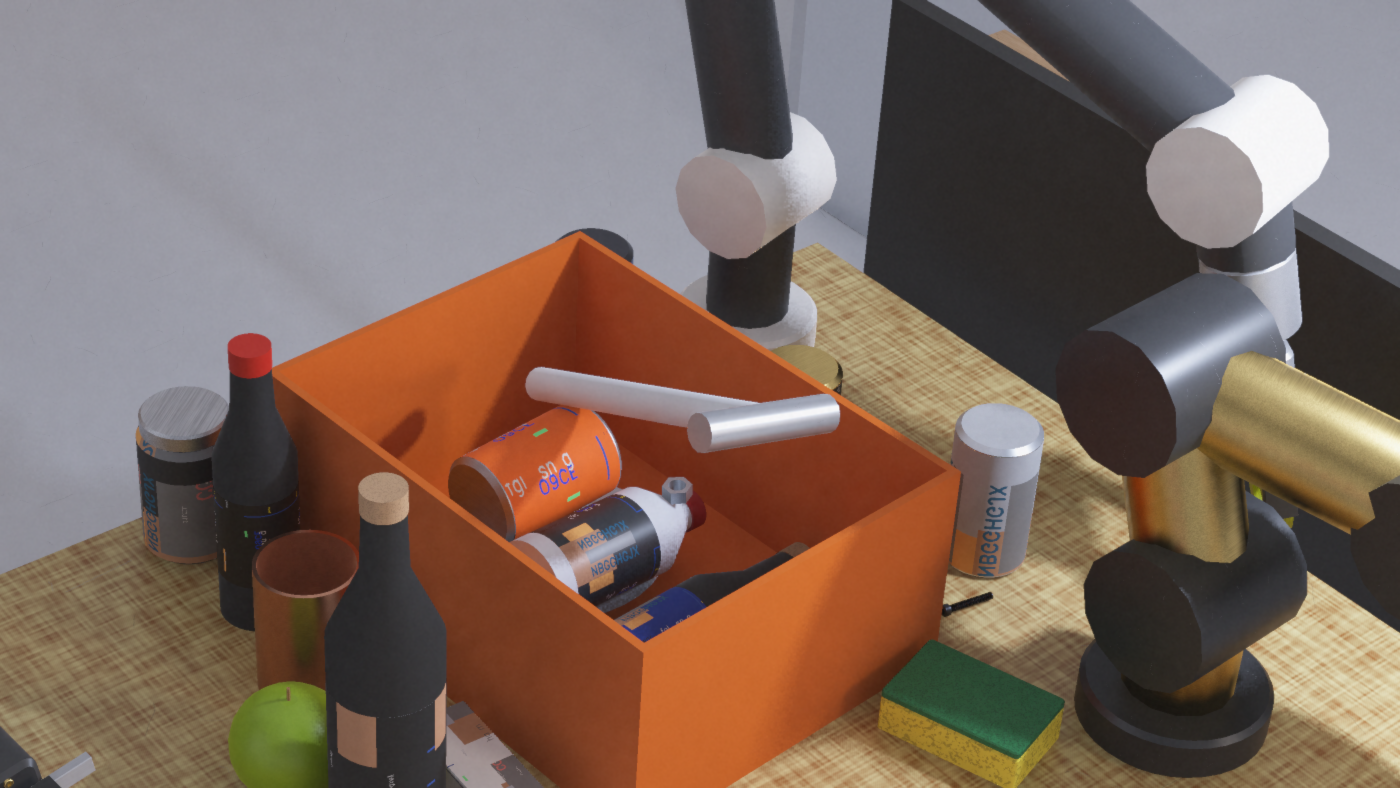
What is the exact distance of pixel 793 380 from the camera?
79.80 inches

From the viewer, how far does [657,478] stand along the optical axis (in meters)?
2.188

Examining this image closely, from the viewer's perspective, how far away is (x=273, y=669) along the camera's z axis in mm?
1933

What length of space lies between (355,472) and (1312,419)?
2.150 ft

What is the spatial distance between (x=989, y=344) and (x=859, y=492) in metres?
0.485

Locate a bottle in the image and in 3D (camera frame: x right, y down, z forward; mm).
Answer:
[385,658], at (-193, 162, 1706)

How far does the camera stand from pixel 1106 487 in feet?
7.270

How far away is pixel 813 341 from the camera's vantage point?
7.672 feet

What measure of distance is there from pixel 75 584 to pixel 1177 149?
0.856m

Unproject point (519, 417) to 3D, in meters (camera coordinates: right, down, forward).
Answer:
(-0.143, 0.019, 2.208)

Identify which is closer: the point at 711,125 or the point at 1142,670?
the point at 1142,670

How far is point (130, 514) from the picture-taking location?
3142 mm

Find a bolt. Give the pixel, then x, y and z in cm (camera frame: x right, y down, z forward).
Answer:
(965,603), at (19.8, 15.6, 207.7)

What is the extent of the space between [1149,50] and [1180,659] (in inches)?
16.59

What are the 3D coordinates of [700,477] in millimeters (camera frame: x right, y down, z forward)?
(0, 65, 2158)

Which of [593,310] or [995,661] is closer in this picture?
[995,661]

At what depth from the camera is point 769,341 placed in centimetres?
229.6

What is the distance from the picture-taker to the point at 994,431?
206.1 centimetres

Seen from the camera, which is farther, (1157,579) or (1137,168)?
(1137,168)
